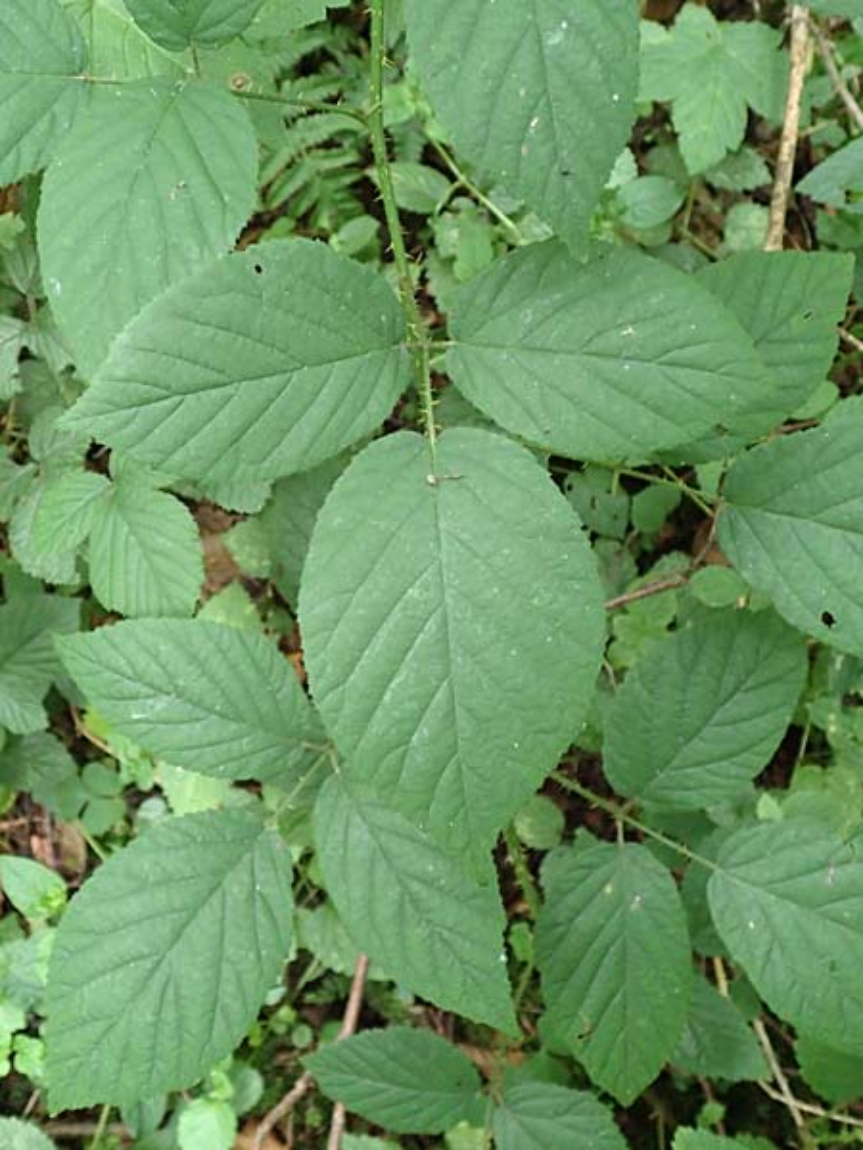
How long is the thorny stem near 629,819, measured along its longest visible side (inches)? Return JSON.
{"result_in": 2.1}
how wide the large green leaf near 449,629 is (inches)? Return JSON.
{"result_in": 2.6}
What's the distance from my viewpoint to the branch near 789,127 (inches)? Return JSON.
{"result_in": 24.0}
How far is the dry stick near 779,1074 from me, looking through this camera (inches)? Return JSON.
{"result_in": 22.3}
Quick one: is the leaf with water spot near 167,957 under 3 inches wide? Return JSON.
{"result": true}
How wide is the thorny stem near 629,819 from the gripper's point of view (inches)? Return JSON.
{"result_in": 0.1}
the depth at the thorny stem near 629,819 (inches)? Return JSON.
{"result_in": 19.1}
